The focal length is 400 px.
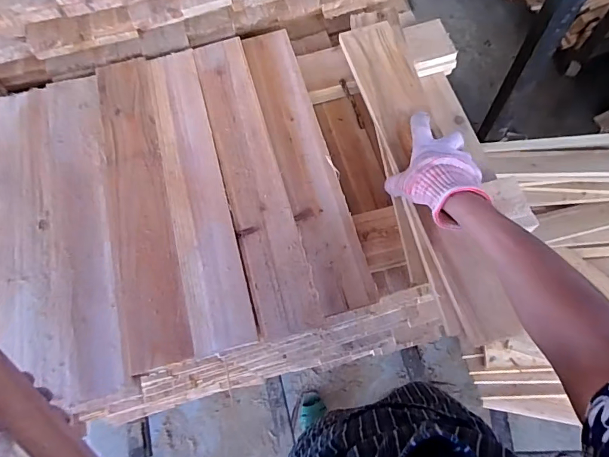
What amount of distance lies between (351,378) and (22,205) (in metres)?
1.051

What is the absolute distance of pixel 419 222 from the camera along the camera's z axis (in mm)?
531

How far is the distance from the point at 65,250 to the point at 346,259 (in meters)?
0.385

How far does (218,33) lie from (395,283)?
526 millimetres

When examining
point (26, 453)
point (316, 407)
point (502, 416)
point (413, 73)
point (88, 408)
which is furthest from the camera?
point (316, 407)

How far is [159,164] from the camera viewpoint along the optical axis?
0.609m

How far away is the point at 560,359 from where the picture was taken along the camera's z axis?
34.6 cm

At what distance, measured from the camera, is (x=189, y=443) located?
51.59 inches

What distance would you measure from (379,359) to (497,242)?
1.028 metres

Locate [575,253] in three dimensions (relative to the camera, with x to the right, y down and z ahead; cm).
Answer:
(76.2, 7.2, 111.0)

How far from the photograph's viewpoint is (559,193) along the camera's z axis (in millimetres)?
1084

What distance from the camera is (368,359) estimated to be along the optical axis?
4.405 feet

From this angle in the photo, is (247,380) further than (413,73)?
Yes

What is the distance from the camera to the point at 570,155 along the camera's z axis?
1062 mm

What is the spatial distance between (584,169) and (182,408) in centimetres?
139.8

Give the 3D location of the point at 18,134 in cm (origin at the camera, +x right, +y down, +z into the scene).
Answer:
(-43.8, -14.4, 63.7)

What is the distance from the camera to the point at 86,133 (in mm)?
631

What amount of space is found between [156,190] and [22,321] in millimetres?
238

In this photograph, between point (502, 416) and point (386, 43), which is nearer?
point (386, 43)

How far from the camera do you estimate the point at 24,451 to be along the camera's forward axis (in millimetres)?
324

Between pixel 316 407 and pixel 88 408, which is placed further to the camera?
pixel 316 407

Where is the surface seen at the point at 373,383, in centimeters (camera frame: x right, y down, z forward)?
(23.0, 51.2, 132.0)

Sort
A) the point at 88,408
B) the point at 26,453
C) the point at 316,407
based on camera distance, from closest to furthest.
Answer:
the point at 26,453 → the point at 88,408 → the point at 316,407
